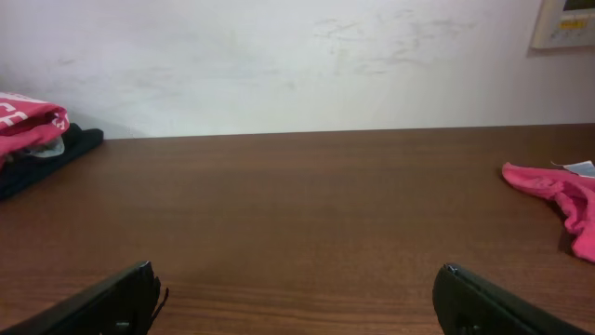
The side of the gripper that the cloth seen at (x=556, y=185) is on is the right.
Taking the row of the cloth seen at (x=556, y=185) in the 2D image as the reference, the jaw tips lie below it.
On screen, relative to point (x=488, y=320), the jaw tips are higher.
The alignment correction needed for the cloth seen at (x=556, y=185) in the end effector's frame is 32 centimeters right and 10 centimeters down.
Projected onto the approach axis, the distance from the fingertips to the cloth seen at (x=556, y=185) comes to 25 centimeters.
